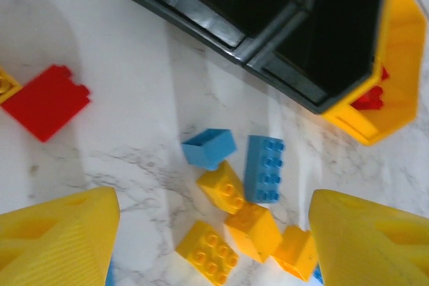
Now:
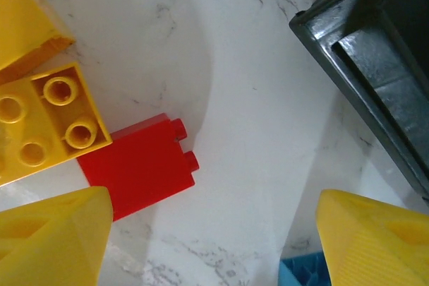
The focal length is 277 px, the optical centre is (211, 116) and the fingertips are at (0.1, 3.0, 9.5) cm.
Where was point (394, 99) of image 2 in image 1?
[184, 7]
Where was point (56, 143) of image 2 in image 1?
out of view
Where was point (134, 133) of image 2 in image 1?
[35, 78]
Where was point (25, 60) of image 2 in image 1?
out of view
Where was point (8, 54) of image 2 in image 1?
out of view
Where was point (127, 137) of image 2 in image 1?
[31, 82]
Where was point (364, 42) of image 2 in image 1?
out of view
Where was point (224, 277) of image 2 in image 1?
[146, 168]
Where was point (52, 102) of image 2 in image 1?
out of view
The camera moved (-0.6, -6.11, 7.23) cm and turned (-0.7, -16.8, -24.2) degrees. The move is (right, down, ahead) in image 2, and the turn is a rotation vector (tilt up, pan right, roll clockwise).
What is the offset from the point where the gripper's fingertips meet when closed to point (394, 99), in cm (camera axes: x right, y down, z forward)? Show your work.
Same point in image 1: (184, 7)
Lens distortion: small
With the camera's turn undone = (184, 7) rotated by (0.7, 16.8, 24.2) degrees = (314, 15)
Shift in y = 15 − 99 = -84 px
Pixels from centre = 15 − 116 = -101 px
Depth = (focal length × move down − pixels from centre × move ahead) ÷ shift = (277 × (-6.11) − (-101) × 7.23) ÷ (-84) = (-1692.47 − (-730.23)) ÷ (-84) = -962.24 ÷ (-84) = 11.5 cm
Right of the camera = (x − centre x) × depth ÷ focal length = (394 − 211) × 11.5 ÷ 277 = 7.6 cm
Down from the camera = (y − centre y) × depth ÷ focal length = (99 − 116) × 11.5 ÷ 277 = -0.7 cm
From the fingertips = (right, down, depth) − fingertips = (7.6, -0.7, 11.5) − (0.1, 3.0, 9.5) = (7.5, -3.7, 2.0) cm
Between the fingers? no
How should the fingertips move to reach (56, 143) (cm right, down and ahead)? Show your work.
Same point in image 1: out of view, so can't triangulate
Depth by eye ≈ 9.5 cm
Right of the camera = (x − centre x) × depth ÷ focal length = (56 − 211) × 9.5 ÷ 277 = -5.3 cm
Down from the camera = (y − centre y) × depth ÷ focal length = (143 − 116) × 9.5 ÷ 277 = 0.9 cm
From the fingertips = (right, down, depth) − fingertips = (-5.3, 0.9, 9.5) − (0.1, 3.0, 9.5) = (-5.4, -2.1, 0.0) cm
Between the fingers? no
